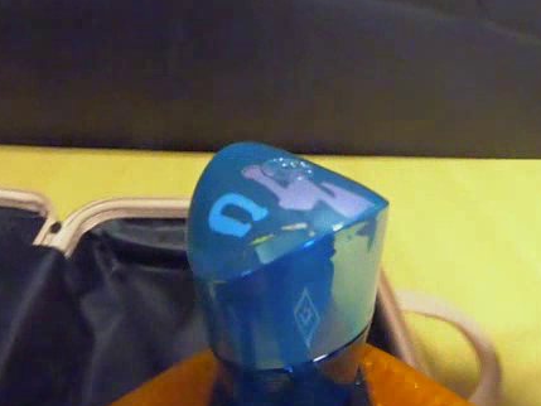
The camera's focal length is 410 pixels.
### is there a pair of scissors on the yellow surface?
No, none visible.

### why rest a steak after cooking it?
So it keeps more of its juices when cut.

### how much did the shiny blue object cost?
Can't tell from the photo.

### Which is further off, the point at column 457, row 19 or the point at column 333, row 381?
the point at column 457, row 19

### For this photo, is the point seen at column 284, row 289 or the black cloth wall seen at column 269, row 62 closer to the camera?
the point seen at column 284, row 289

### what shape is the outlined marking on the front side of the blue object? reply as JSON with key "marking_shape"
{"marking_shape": "diamond"}

